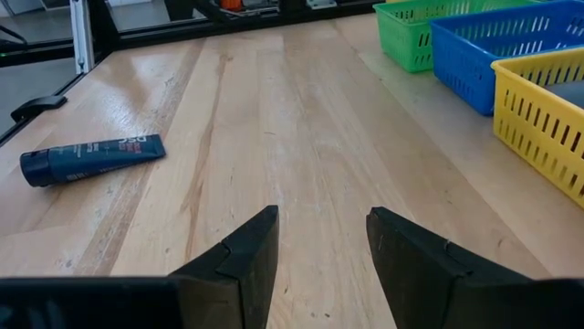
Judging by eye, point (155,53) is 521 mm from the camera.
Straight-line distance, point (409,293) to point (224,46): 523 mm.
distance from point (461,217) to point (501,64) is roughly 116 mm
